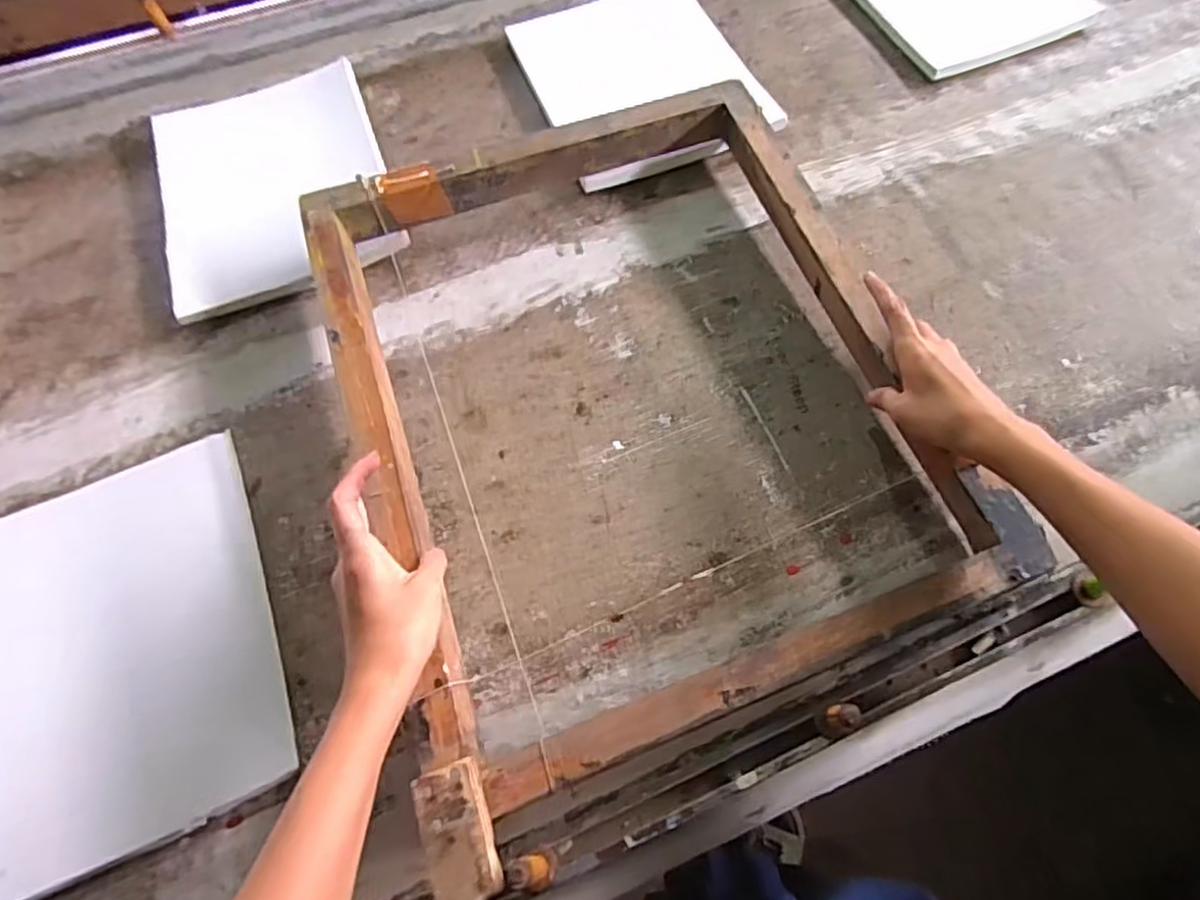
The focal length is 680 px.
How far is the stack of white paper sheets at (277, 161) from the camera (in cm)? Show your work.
Edge pixels: (163, 232), (384, 164)
Real span ≈ 22.1 cm
Span in the image = √((384 - 163)² + (232 - 164)²) = 231 px
Distance from the camera = focal length × real span / span in the image = 680 × 22.1 / 231 = 65.1 cm
